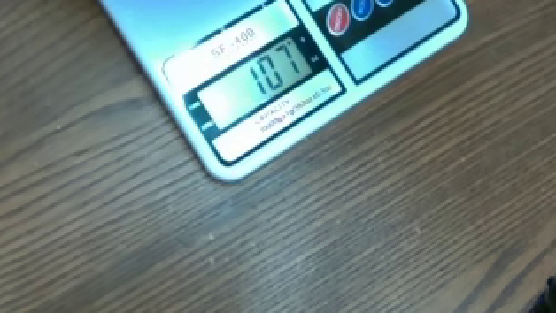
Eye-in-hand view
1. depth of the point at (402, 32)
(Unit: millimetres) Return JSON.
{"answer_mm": 277}
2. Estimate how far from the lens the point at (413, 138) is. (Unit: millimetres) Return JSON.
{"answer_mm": 286}
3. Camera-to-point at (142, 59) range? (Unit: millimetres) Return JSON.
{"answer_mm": 254}
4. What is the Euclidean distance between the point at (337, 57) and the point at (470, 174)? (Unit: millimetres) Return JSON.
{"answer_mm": 89}
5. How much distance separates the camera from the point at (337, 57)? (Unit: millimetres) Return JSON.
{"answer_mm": 270}
